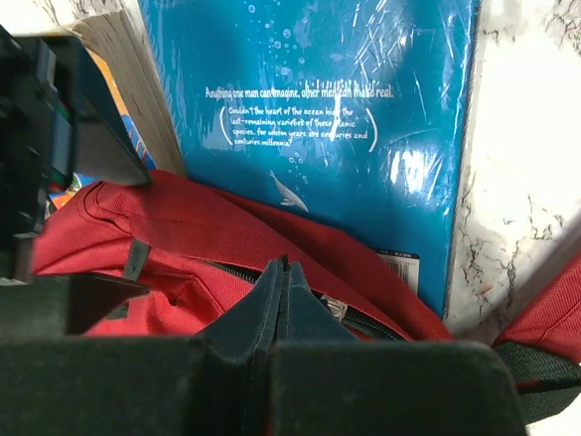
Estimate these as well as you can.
**Distance of the teal book at 330,94 from the lens?**
6.7 inches

**Is pixel 442,87 farther from the camera than pixel 218,176, or is it the other way around?**
pixel 218,176

**When you look at this photo, can you tell me which of the two, pixel 551,140 or pixel 54,265, is positioned farther away from the camera that took it?**
pixel 54,265

